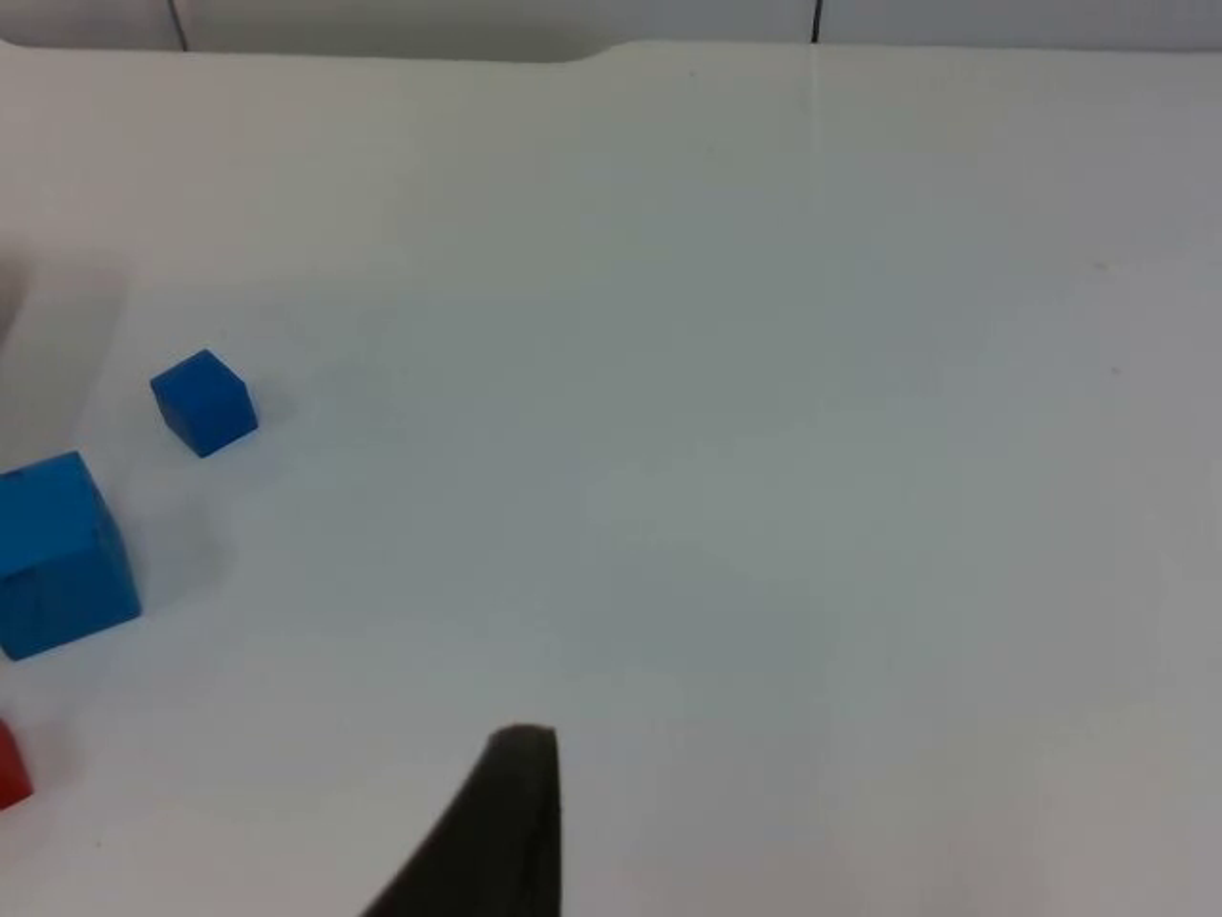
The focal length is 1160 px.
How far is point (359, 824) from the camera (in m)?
0.407
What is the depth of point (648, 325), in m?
0.568
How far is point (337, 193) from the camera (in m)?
0.635
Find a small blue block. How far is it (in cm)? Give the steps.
Position in the image: (201, 404)
Edge pixels: (182, 362), (229, 445)
Size in the image = √((229 − 182)² + (445 − 362)²) = 95 px
Physical size ≈ 4.1 cm
Distance from the camera = focal length × physical size / size in the image = 1160 × 4.1 / 95 = 50.1 cm
